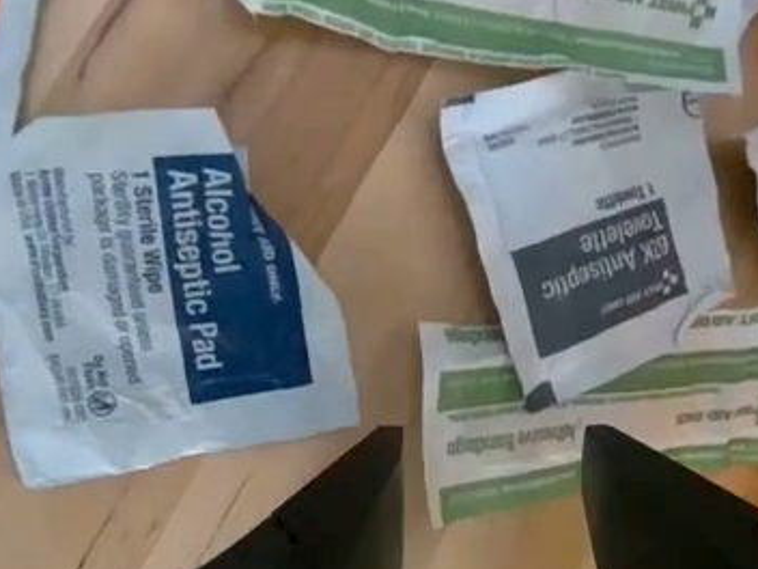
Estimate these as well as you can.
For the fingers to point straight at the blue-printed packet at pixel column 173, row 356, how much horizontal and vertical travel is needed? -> left 48 millimetres and up 17 millimetres
